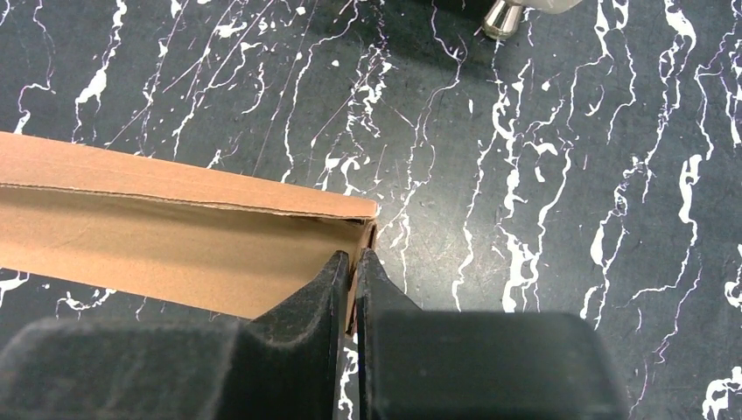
Please say if the cardboard at (209, 240) is on the left or right of the tool. Answer: left
What is the forward (approach-axis) distance from the jaw tips to the cardboard at (209, 240)? (in metres) Answer: about 0.013 m
